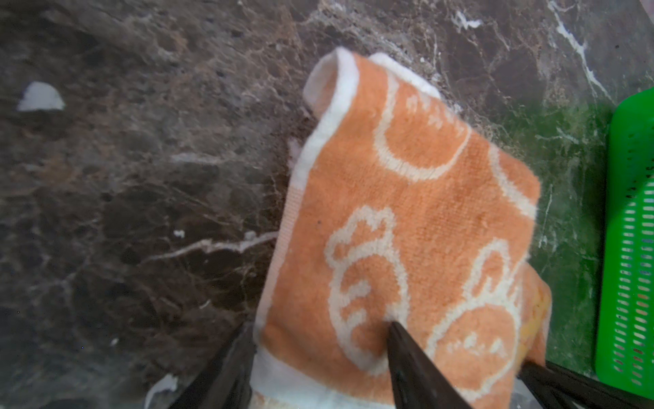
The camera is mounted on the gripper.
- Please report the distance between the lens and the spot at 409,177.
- 8.9 cm
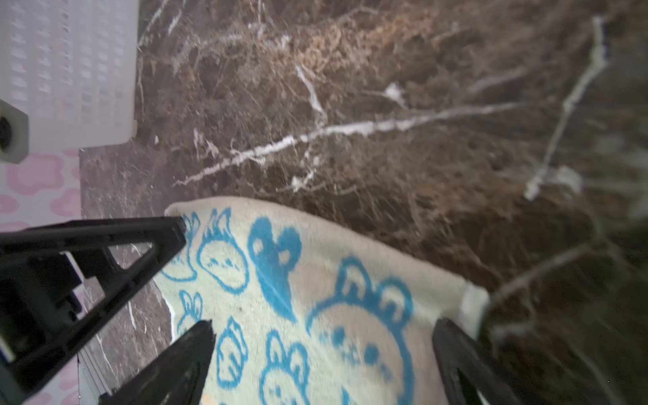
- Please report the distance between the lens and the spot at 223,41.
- 17.8 cm
